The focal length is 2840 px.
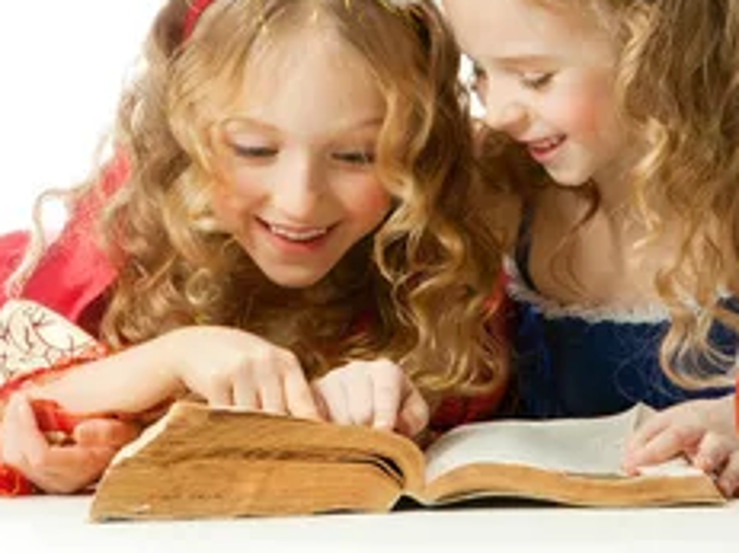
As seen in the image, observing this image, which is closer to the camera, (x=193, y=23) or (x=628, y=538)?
(x=628, y=538)

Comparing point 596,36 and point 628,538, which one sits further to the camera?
point 596,36

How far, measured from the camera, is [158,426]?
133 inches

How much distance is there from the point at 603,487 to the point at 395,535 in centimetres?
31

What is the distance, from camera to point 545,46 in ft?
12.1

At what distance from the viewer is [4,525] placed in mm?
3366

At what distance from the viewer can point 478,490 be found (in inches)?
132

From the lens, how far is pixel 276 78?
12.2 ft

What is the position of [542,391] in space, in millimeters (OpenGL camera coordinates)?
(250, -167, -4111)

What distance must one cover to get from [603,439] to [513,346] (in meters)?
0.50

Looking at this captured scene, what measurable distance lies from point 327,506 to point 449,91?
73cm

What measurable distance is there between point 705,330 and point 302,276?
21.8 inches

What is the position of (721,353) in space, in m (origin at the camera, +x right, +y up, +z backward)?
(0.49, -0.11, -3.96)

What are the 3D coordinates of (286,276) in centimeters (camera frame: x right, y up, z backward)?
(-11, 0, -387)

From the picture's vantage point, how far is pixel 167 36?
3968mm

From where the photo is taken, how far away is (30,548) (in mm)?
3164

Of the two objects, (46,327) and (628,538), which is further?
(46,327)

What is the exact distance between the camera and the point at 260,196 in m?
3.80

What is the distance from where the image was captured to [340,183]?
3.78 m

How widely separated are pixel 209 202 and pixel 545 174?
1.68 feet

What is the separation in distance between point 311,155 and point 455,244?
9.8 inches
